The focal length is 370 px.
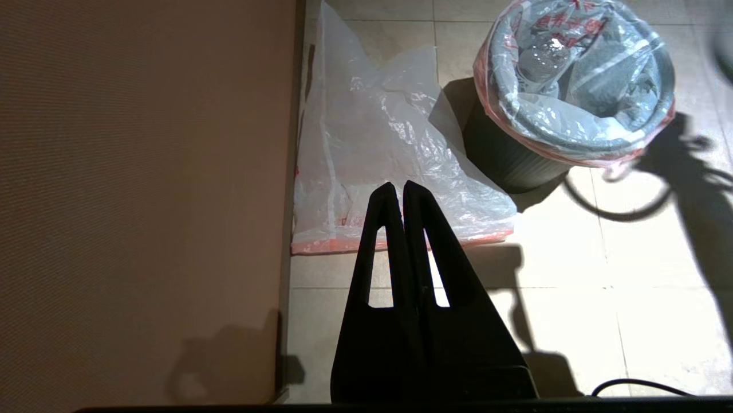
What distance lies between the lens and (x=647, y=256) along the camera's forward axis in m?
0.724

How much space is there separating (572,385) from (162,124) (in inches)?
29.19

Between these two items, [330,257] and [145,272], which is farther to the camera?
[330,257]

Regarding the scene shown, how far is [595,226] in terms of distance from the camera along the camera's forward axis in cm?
74.0

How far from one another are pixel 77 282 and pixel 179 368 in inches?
5.41

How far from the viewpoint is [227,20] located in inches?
15.73

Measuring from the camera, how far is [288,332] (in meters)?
0.678

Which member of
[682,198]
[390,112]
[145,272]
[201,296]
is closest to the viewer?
[145,272]

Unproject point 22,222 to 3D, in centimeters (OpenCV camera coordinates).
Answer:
(-15.8, 0.6, 17.6)

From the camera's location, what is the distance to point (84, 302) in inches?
8.25

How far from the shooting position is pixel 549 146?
48.0 cm

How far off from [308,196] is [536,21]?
1.531 ft

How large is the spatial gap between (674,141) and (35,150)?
1.012 m

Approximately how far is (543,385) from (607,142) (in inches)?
17.23

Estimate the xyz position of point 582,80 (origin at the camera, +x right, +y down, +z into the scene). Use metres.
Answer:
(0.336, -0.199, 0.581)

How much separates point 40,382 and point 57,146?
11.6cm

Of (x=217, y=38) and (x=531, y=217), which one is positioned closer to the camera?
(x=217, y=38)

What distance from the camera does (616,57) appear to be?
552 mm

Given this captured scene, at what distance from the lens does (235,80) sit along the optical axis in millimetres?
423

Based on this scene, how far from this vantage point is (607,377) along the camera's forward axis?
666 mm

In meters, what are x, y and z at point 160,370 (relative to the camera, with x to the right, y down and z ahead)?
(-0.152, 0.119, 0.283)

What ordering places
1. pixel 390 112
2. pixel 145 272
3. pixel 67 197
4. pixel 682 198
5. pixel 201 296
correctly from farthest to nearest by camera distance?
pixel 682 198 → pixel 390 112 → pixel 201 296 → pixel 145 272 → pixel 67 197

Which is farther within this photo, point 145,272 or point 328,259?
point 328,259
